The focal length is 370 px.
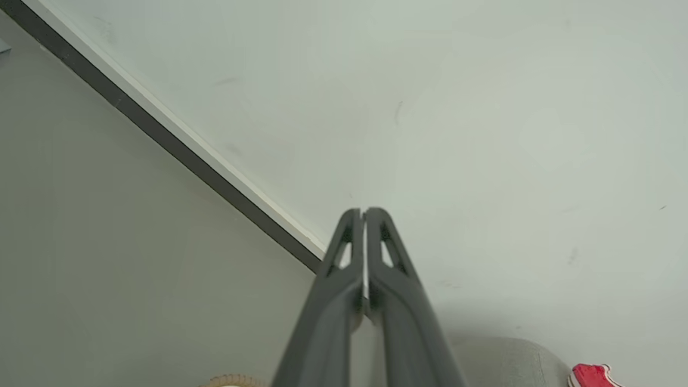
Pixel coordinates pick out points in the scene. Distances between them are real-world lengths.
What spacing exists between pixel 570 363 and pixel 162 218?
922mm

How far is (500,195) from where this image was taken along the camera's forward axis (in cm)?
61.1

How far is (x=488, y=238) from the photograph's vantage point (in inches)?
26.29

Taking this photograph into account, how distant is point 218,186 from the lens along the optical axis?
2.284 feet

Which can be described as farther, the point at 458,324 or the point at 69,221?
the point at 458,324

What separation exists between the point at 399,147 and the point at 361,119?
3.01 inches

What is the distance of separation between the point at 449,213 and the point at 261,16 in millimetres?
437

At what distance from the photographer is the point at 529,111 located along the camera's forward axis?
1.718 ft

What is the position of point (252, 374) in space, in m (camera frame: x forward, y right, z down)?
(0.575, -0.142, 0.281)

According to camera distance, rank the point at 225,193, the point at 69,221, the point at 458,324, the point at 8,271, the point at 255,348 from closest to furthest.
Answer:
the point at 8,271 → the point at 69,221 → the point at 255,348 → the point at 225,193 → the point at 458,324

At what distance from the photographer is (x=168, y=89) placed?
0.603 metres

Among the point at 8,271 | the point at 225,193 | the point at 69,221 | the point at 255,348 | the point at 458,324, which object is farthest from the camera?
the point at 458,324

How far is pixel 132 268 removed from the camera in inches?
20.65

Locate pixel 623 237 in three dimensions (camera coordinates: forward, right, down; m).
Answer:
(0.618, 0.488, 0.077)

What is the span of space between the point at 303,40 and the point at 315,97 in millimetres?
84

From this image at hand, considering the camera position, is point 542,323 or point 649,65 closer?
point 649,65

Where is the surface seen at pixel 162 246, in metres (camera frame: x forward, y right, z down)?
(0.575, -0.280, 0.081)

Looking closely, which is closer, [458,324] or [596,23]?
[596,23]

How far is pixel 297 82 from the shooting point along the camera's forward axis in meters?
0.559

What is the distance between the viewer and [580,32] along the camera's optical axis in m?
0.456

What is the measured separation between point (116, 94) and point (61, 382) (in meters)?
0.433

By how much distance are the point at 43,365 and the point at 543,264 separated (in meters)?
0.763

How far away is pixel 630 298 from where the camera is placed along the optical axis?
69.2 centimetres
